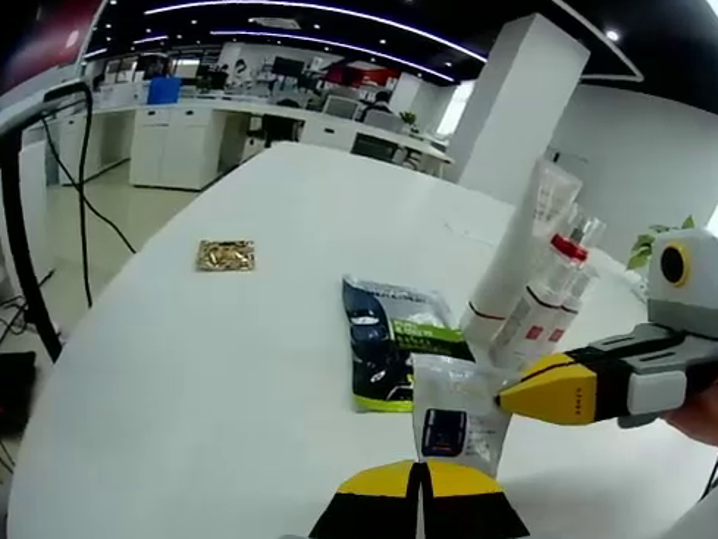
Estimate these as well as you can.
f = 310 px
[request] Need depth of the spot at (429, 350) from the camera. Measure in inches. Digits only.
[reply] 10.0
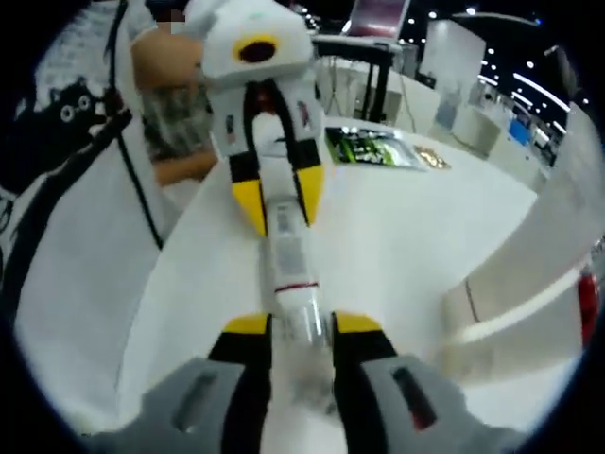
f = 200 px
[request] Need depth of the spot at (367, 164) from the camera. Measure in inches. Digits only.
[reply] 9.9
